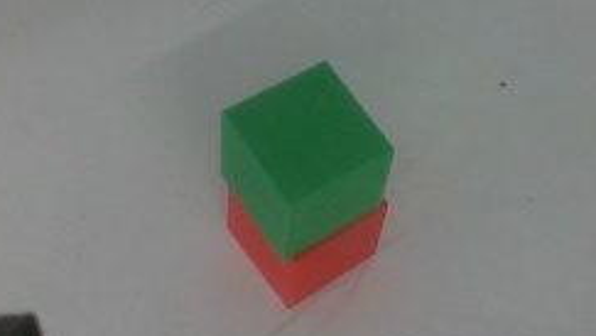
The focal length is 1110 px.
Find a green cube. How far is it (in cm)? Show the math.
Position in the image: (307, 153)
Endpoints: (261, 94), (348, 221)
Apparent size = sqrt((348 - 261)^2 + (221 - 94)^2) = 154 px
Real size ≈ 6.6 cm
Depth = focal length * real size / apparent size = 1110 * 6.6 / 154 = 47.6 cm
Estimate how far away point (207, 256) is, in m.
0.521
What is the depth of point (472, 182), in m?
0.567
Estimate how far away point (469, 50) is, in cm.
62.5
